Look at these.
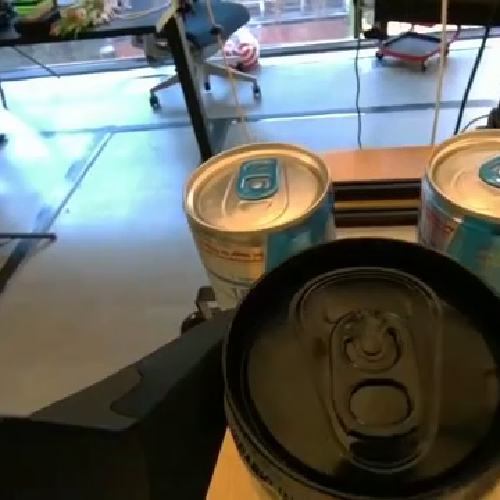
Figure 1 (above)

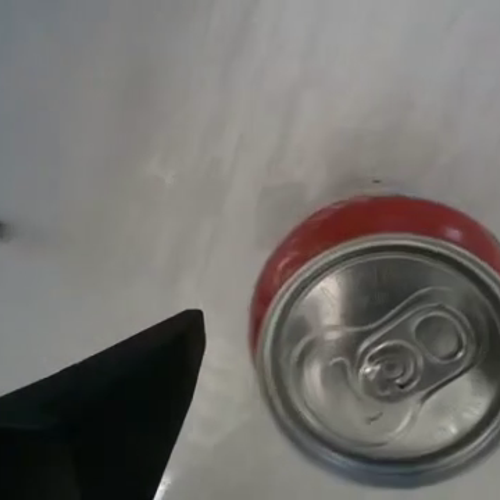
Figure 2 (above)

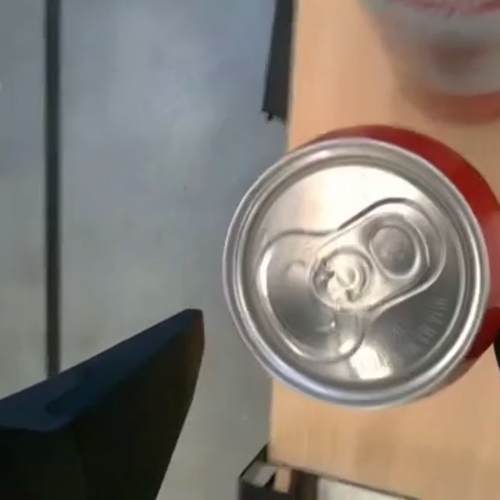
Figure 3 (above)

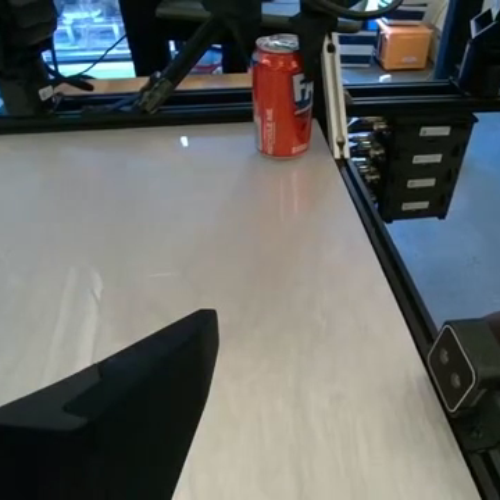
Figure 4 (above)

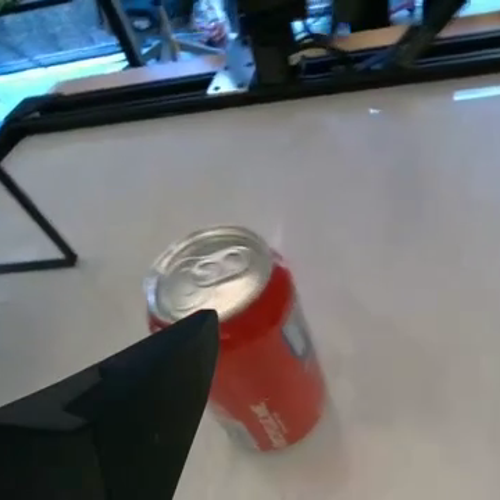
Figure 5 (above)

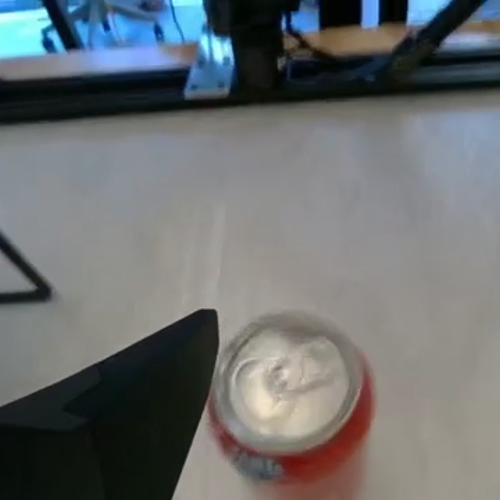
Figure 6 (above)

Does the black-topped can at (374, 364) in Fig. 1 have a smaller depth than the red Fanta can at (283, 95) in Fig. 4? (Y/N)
Y
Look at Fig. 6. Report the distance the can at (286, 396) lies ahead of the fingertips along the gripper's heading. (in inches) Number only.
1.3
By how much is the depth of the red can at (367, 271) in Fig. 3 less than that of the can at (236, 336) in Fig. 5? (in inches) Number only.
3.3
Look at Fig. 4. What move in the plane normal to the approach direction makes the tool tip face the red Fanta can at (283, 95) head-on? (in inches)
left by 1.5, up by 2.0
